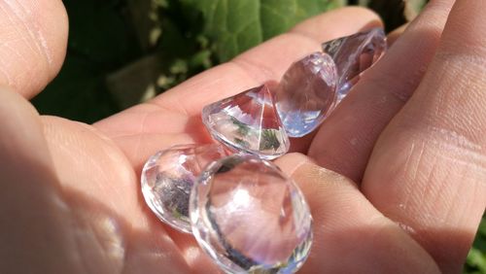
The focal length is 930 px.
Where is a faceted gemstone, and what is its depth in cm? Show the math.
Location: (176, 181)
Opposite edges: (156, 216), (195, 145)
Span in pixels = sqrt((195 - 156)^2 + (216 - 145)^2) = 81 px
Real span: about 1.4 cm
Depth = focal length * real span / span in pixels = 930 * 1.4 / 81 = 16.1 cm
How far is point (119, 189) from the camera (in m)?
0.156
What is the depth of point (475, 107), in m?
0.160
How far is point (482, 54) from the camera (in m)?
0.162
